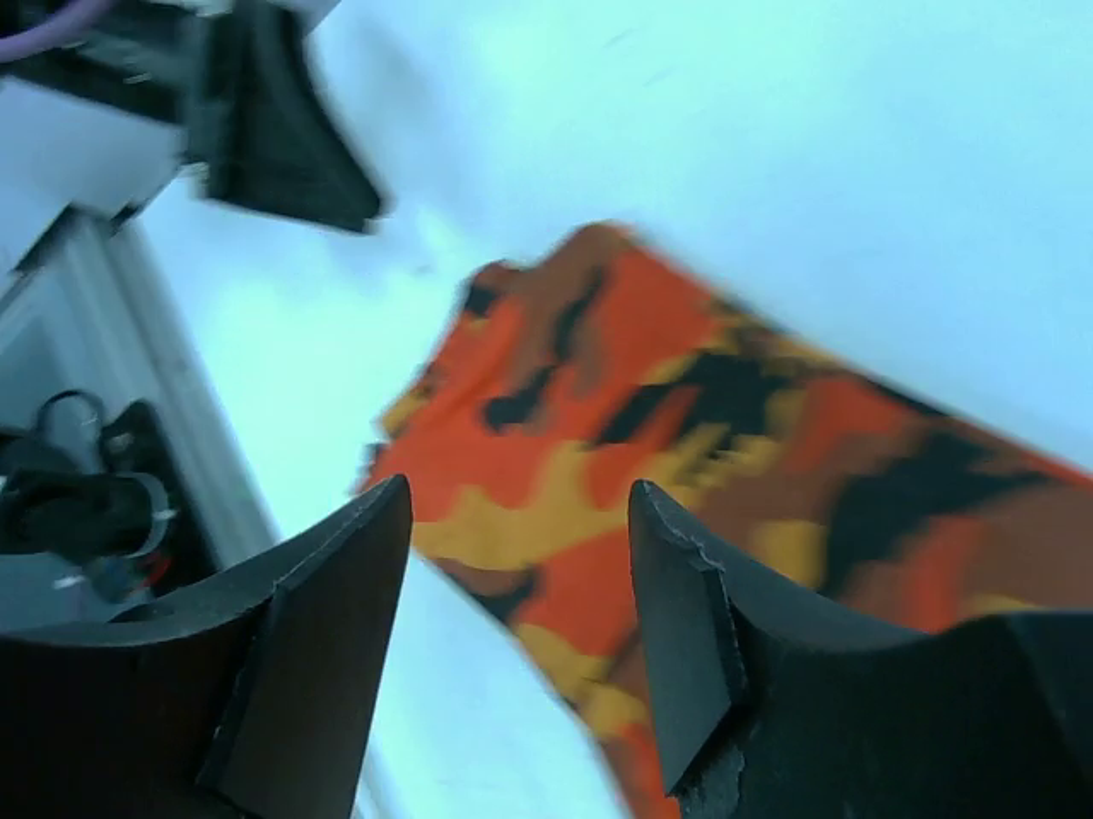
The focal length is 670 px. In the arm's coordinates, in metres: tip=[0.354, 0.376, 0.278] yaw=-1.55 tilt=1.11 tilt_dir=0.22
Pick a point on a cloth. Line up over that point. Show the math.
Cloth: pixel (590, 371)
Going straight down, the gripper lands at: (699, 528)
Gap right in the image ≈ -0.053 m
Gap up in the image ≈ 0.087 m
Image right, in the arm's axes = (cos(yaw), sin(yaw)) = (cos(-1.55), sin(-1.55)) = (0.021, -1.000)
Image up, in the arm's axes = (-sin(yaw), cos(yaw)) = (1.000, 0.021)
Move = gap right × image right + gap up × image up = -0.053 × (0.021, -1.000) + 0.087 × (1.000, 0.021) = (0.086, 0.055) m
New position = tip + move = (0.354, 0.376) + (0.086, 0.055) = (0.440, 0.431) m
Distance to move = √(0.086² + 0.055²) = 0.102 m
Lined up already (within 0.02 m)? 0.102 ≥ 0.02, so no
